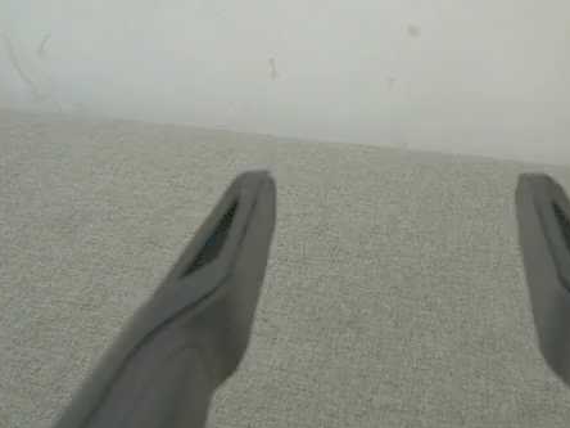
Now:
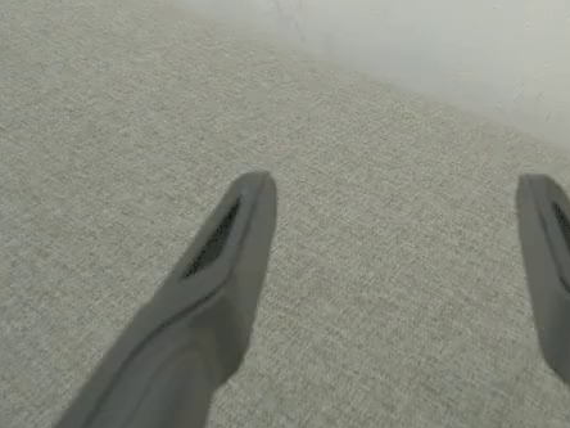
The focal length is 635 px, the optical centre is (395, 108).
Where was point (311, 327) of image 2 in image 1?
[87, 232]
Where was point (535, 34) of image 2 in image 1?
[227, 66]
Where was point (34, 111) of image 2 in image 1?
out of view
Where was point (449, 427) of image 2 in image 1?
[166, 248]
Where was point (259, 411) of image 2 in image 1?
[65, 267]
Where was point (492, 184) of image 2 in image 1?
[192, 151]
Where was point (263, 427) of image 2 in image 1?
[68, 271]
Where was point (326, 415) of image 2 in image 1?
[101, 259]
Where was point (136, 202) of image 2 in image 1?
out of view
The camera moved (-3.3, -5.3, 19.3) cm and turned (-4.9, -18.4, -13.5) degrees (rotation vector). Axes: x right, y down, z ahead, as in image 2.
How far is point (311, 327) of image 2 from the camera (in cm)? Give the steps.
Same point in image 1: (87, 232)
Lens distortion: small
Corrected for the turn = (87, 232) rotated by (4.9, 18.4, 13.5) degrees = (300, 123)
Disparity in y = 123 − 327 = -204 px
Pixels from centre = 123 − 108 = 15 px
Depth = (focal length × move down − pixels from centre × move ahead) / disparity = (635 × (-5.3) − 15 × 19.3) / (-204) = (-3365.5 − 289.5) / (-204) = -3655 / (-204) = 17.9 cm
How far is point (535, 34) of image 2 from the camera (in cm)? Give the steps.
Same point in image 1: (227, 66)
Lens distortion: small
Corrected for the turn = (227, 66) rotated by (4.9, 18.4, 13.5) degrees = (453, -1)
Disparity in x = 453 − 535 = -82 px
Pixels from centre = 453 − 395 = 58 px
Depth = (focal length × move right − pixels from centre × move ahead) / disparity = (635 × (-3.3) − 58 × 19.3) / (-82) = (-2095.5 − 1119.4) / (-82) = -3214.9 / (-82) = 39.2 cm
